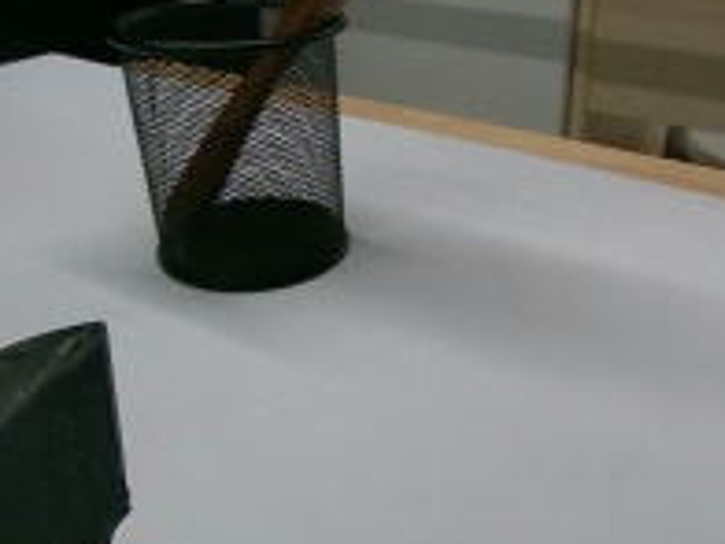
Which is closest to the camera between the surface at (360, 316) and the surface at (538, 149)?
surface at (360, 316)
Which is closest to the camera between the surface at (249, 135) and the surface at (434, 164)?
surface at (249, 135)
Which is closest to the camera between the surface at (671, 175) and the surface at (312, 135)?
surface at (312, 135)
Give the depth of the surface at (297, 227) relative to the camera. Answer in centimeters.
32.1
